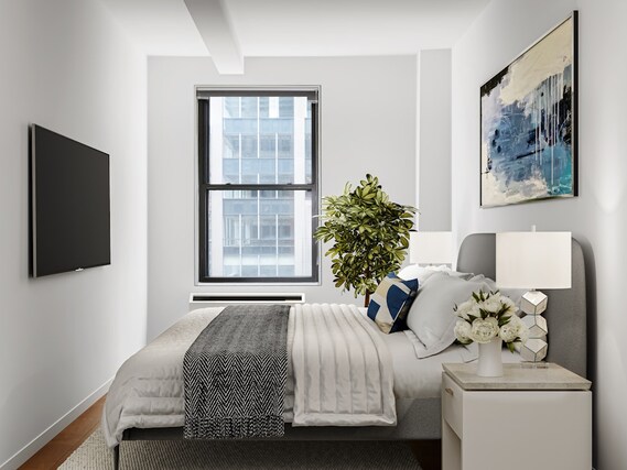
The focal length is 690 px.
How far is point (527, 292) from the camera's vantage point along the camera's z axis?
330 centimetres

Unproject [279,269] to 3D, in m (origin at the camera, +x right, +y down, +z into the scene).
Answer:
(-0.34, 0.34, 6.92)

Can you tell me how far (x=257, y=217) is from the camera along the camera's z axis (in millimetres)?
6920

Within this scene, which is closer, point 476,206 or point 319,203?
point 476,206

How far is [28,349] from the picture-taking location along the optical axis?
143 inches

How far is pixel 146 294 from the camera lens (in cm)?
659

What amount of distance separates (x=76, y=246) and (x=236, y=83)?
293 cm

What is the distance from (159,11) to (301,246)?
8.88 ft

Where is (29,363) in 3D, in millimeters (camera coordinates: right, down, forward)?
(-1509, 684, 3642)

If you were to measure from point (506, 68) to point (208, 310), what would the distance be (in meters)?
2.56

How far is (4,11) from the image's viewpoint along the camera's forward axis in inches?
132

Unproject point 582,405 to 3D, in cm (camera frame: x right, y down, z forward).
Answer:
(110, 70, 284)

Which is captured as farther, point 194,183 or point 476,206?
point 194,183

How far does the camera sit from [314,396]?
10.4 feet

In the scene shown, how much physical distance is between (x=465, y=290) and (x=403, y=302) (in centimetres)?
44

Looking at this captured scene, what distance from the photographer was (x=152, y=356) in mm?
3294

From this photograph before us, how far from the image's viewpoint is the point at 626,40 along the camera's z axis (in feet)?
9.58

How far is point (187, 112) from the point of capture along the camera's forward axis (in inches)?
263

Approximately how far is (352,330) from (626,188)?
1.57 metres

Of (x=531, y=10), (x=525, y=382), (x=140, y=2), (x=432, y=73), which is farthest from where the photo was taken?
(x=432, y=73)

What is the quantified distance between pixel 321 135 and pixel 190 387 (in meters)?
3.99

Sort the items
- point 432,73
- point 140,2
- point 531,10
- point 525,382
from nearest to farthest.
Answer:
point 525,382
point 531,10
point 140,2
point 432,73

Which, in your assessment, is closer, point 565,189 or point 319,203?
point 565,189
